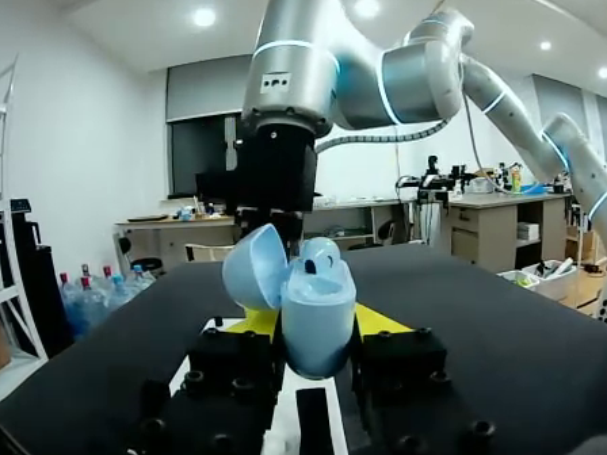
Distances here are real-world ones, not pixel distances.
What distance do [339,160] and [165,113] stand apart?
2043 mm

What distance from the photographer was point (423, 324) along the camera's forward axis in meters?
0.328

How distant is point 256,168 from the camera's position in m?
0.252

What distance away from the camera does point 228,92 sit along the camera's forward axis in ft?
9.136

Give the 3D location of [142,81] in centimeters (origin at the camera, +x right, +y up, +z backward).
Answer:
(-190.5, 163.2, -262.2)

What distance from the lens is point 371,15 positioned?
1.963m

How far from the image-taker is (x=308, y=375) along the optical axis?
0.308 feet

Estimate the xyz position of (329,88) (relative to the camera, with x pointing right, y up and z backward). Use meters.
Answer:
(0.025, 0.137, -0.258)

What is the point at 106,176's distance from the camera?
2118 millimetres

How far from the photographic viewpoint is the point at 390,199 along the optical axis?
2.453 meters

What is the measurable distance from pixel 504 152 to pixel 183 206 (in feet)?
12.207

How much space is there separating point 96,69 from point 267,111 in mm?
2759

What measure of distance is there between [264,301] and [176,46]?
120.86 inches

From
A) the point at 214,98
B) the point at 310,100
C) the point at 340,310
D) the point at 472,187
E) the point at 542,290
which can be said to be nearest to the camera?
the point at 340,310

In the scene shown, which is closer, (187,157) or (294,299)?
(294,299)

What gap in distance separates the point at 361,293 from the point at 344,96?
0.309 m

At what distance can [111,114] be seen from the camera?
2135 millimetres

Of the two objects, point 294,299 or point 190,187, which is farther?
point 190,187

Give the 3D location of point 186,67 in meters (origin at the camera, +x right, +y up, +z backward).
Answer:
(-1.393, 1.820, -2.730)

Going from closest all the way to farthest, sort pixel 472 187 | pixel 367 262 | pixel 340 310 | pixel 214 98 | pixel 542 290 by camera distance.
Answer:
pixel 340 310
pixel 367 262
pixel 542 290
pixel 472 187
pixel 214 98

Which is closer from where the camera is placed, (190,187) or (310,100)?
(310,100)

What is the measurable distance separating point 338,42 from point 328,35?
0.57 inches

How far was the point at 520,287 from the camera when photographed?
1.156 feet
